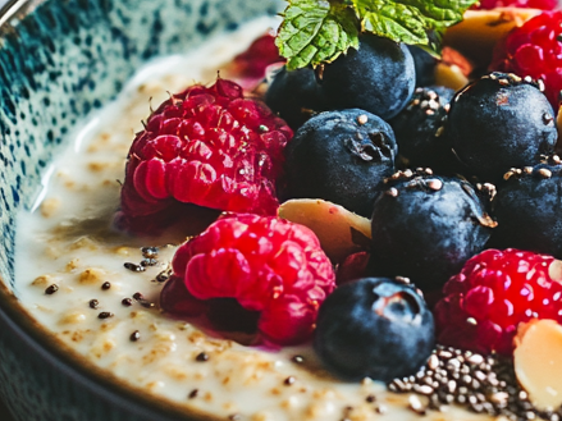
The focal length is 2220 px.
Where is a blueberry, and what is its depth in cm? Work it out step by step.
Location: (428, 229)
Edge pixels: (370, 250), (483, 209)
Apparent span = sqrt((483 - 370)^2 + (250 - 209)^2) = 120 px
Actual span: about 1.6 cm
Depth = focal length * actual span / apparent span = 2220 * 1.6 / 120 = 29.6 cm
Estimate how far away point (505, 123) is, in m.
0.311
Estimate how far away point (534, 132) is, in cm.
31.2
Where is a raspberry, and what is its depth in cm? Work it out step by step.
Location: (204, 156)
Edge pixels: (119, 196), (282, 122)
Apparent span = sqrt((282 - 119)^2 + (196 - 122)^2) = 179 px
Actual span: about 2.6 cm
Depth = focal length * actual span / apparent span = 2220 * 2.6 / 179 = 32.2 cm
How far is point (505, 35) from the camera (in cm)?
34.1
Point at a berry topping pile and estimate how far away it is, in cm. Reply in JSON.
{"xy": [519, 183], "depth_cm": 30.7}
